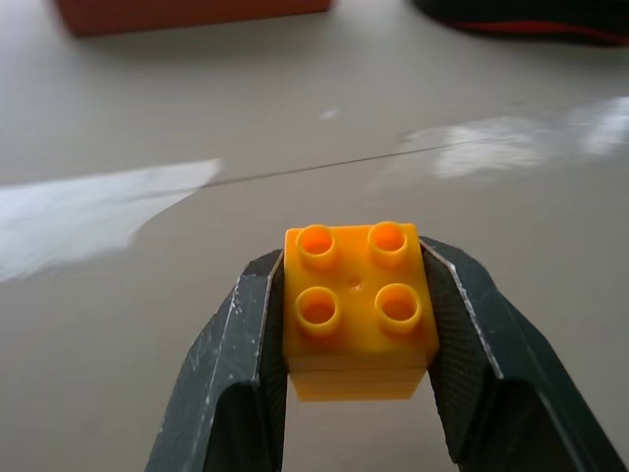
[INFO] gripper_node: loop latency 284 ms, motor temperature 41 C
depth check: point (363, 231) vs point (234, 319), which is farther
Answer in a sentence. That's point (363, 231).
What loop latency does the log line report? The log line reports a loop latency of 284 ms.
How far from the camera would you say the yellow cube at (358, 307) is? Tell me briefly. 8.2 centimeters.
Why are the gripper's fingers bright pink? They aren't pink; the gripper's fingers are dark grey or black.
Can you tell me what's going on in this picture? A dark two-fingered gripper is holding a toy building brick above a pale, shiny surface, with a couple of blurry objects at the top edge.
how far the yellow cube at (358, 307) from point (234, 319)
Tell me briefly. Just about 2.7 centimeters.
What is the depth value of point (423, 324)? Tell me briefly. Roughly 7.9 centimeters.
